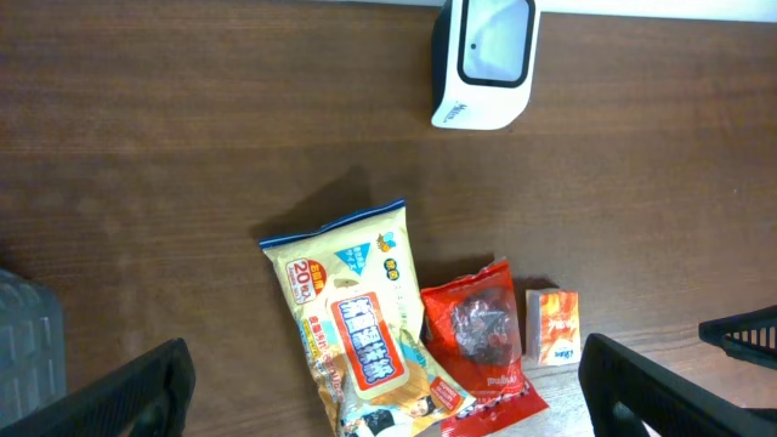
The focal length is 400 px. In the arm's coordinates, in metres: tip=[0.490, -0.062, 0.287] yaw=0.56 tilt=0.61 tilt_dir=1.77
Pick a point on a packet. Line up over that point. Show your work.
Packet: pixel (390, 392)
Going straight down, the gripper lands at: (316, 289)
Error right in the picture ≈ 0.064 m
Error up in the picture ≈ -0.088 m
Picture right, in the arm's axes = (cos(yaw), sin(yaw)) = (cos(0.56), sin(0.56)) = (0.847, 0.531)
Picture up, in the arm's axes = (-sin(yaw), cos(yaw)) = (-0.531, 0.847)
Move = error right × picture right + error up × picture up = 0.064 × (0.847, 0.531) + (-0.088) × (-0.531, 0.847) = (0.101, -0.041) m
New position = tip + move = (0.490, -0.062) + (0.101, -0.041) = (0.591, -0.103) m
Distance to move = √(0.101² + (-0.041)²) = 0.109 m
Lined up to begin with (within 0.02 m)? 0.109 ≥ 0.02, so no
